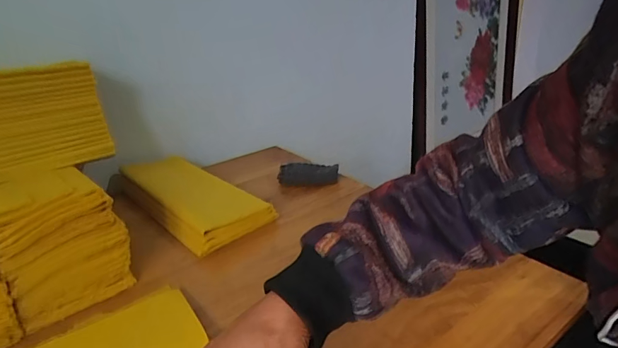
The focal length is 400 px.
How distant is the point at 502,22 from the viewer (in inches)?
65.53

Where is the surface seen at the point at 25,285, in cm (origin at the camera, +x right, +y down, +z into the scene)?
(-29.7, 11.6, 41.8)

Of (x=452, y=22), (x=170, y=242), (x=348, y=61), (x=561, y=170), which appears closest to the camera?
(x=561, y=170)

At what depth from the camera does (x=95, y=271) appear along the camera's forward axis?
461 mm

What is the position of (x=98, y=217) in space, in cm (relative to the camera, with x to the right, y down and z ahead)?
(-23.5, 4.9, 44.8)

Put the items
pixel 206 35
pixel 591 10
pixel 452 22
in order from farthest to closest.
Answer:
pixel 591 10 → pixel 452 22 → pixel 206 35

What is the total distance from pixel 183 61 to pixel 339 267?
394 mm

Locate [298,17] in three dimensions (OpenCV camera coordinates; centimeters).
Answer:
(-1.7, -26.3, 67.1)

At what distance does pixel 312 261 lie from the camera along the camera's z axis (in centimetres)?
30.7

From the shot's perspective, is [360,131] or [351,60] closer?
[351,60]

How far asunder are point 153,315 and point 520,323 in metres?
0.378

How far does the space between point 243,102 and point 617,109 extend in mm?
654

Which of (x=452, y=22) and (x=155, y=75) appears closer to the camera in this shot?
(x=155, y=75)

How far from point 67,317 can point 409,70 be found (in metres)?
1.147

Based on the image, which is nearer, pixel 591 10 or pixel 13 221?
pixel 13 221

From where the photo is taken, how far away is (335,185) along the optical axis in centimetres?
70.7

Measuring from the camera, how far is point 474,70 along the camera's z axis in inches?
63.77

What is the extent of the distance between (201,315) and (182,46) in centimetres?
32.5

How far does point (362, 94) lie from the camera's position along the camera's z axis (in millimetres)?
1148

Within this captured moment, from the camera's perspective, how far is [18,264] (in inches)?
16.06

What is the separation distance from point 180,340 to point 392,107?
104.5cm

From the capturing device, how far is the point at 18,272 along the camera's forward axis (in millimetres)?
411

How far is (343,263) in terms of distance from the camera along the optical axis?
29.2cm
